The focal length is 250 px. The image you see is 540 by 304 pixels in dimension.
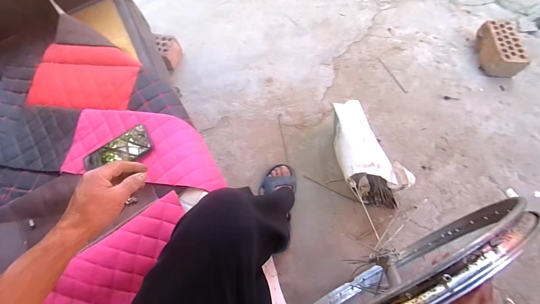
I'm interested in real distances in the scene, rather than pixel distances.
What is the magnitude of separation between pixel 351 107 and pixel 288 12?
24.52 inches

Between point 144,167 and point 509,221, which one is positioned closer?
point 509,221

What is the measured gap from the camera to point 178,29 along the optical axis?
1.173 meters

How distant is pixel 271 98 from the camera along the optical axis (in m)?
1.012

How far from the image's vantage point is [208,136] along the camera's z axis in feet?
3.095

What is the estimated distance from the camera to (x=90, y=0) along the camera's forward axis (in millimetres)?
771

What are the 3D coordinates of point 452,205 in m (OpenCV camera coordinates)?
(0.592, 0.174, 0.837)

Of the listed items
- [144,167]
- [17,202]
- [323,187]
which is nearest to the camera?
[144,167]

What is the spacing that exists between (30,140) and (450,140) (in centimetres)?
127.3

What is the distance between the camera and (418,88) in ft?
3.301

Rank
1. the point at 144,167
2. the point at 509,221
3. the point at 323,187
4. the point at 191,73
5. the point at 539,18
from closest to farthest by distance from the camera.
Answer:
the point at 509,221
the point at 144,167
the point at 323,187
the point at 191,73
the point at 539,18

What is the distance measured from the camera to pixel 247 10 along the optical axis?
118.0 centimetres

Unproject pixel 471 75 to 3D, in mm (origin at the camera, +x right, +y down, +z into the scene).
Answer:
(805, -307, 1031)

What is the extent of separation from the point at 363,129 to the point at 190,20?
957 mm

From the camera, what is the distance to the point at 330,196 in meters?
0.851

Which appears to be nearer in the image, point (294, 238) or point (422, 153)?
point (294, 238)

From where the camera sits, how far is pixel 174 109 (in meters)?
0.613

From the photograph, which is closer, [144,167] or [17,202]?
[144,167]

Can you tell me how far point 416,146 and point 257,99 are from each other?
608mm

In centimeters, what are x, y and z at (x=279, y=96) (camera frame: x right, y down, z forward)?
(3.6, -22.3, 101.4)

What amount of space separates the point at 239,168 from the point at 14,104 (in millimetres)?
642

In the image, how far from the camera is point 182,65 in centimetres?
106.9

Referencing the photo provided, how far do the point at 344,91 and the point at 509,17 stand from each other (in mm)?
894
